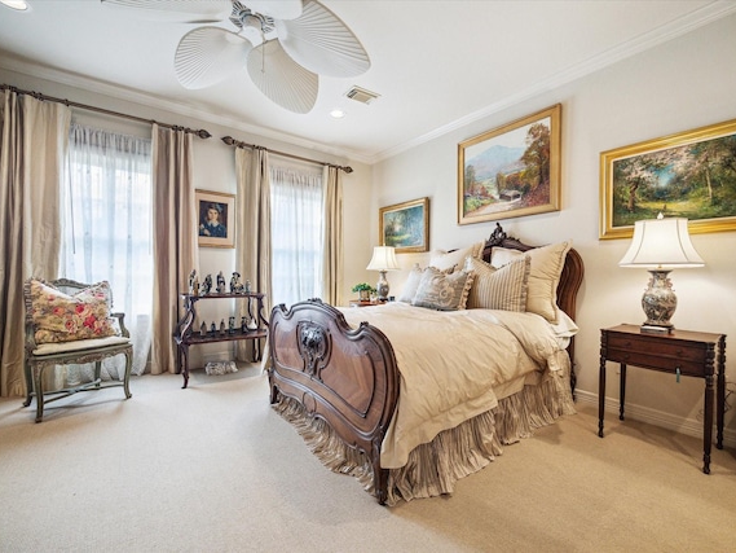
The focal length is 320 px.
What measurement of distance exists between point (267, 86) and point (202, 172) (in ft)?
6.44

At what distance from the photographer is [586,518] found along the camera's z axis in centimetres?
146

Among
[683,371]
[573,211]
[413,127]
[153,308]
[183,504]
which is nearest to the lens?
[183,504]

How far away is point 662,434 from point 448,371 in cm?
180

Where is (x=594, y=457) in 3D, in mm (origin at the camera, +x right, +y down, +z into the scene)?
(1352, 1082, 1949)

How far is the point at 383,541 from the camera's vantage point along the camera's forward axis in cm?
133

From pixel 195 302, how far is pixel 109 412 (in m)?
1.33

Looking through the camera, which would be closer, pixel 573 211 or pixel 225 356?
pixel 573 211

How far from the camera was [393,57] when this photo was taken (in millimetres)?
2675

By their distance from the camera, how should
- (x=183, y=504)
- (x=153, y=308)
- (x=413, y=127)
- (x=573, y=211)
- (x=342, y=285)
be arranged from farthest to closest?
(x=342, y=285), (x=413, y=127), (x=153, y=308), (x=573, y=211), (x=183, y=504)

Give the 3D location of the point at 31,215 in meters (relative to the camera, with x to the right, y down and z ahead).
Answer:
(-2.98, -0.54, 2.85)

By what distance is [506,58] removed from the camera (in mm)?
2691

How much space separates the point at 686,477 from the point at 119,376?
14.6 feet

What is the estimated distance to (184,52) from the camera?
76.6 inches

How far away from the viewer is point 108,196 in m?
3.26

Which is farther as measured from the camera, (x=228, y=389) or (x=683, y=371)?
(x=228, y=389)

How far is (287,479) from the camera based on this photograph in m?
1.73

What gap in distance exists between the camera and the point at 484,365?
6.13 ft

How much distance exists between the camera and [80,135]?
123 inches

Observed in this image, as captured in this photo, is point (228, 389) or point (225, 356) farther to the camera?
point (225, 356)

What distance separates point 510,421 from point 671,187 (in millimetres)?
2026

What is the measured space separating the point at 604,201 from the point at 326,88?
2.67 m

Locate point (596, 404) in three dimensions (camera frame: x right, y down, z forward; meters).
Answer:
(1.88, 1.05, 2.68)
